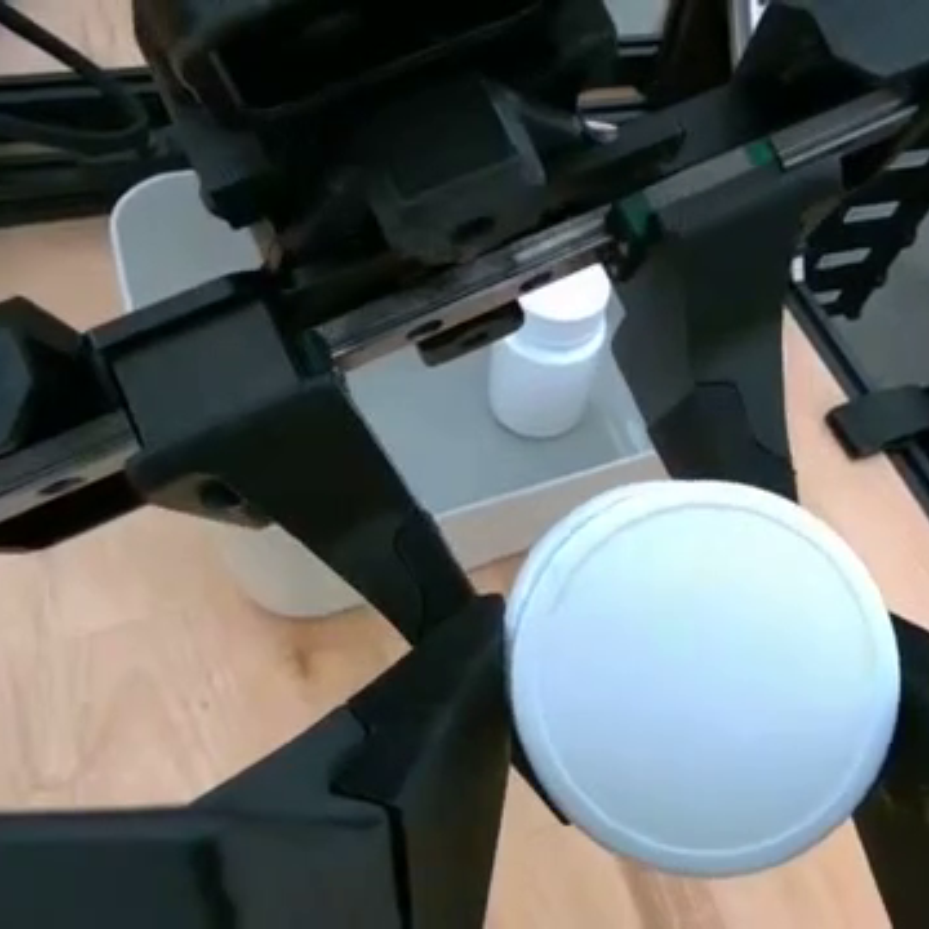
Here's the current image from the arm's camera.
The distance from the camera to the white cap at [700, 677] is 75 mm.
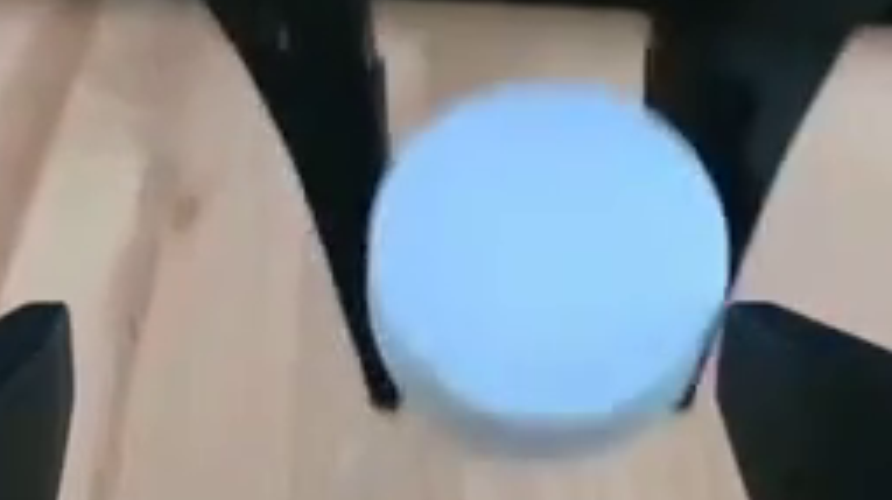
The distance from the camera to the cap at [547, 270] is 111 mm.
